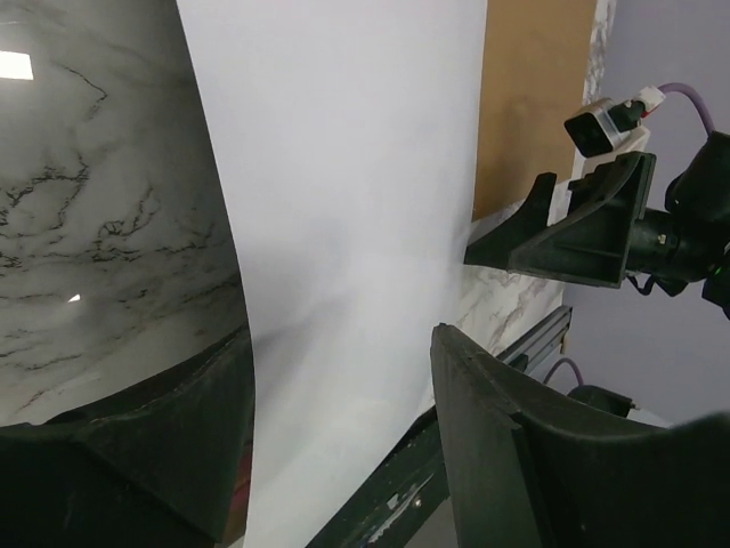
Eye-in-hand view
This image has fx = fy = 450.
- Estimate the straight-line distance from the gripper tips to the white sheet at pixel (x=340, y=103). Measure in cm.
- Roughly 12.9cm.
